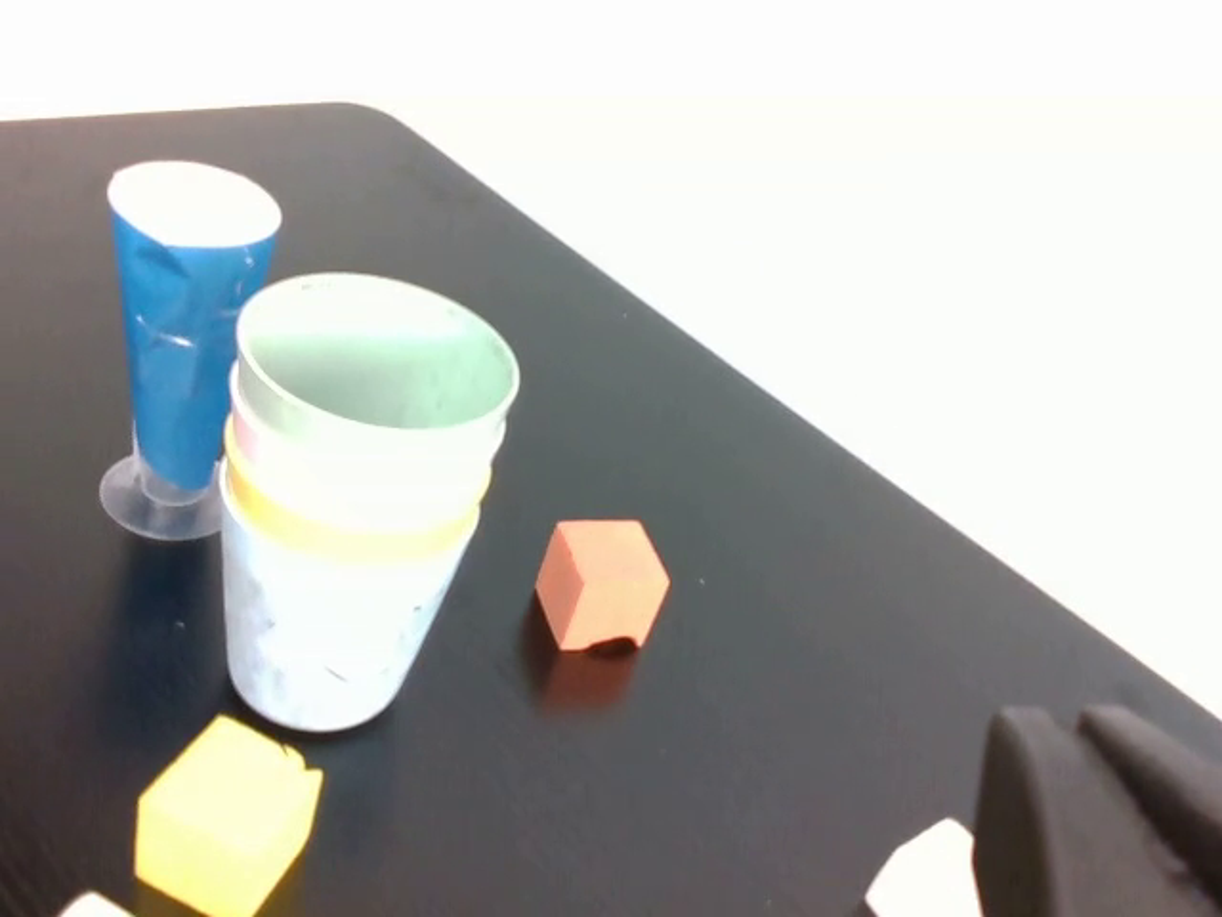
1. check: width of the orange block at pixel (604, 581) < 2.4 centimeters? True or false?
False.
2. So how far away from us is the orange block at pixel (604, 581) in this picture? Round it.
The orange block at pixel (604, 581) sits 43 centimeters from the camera.
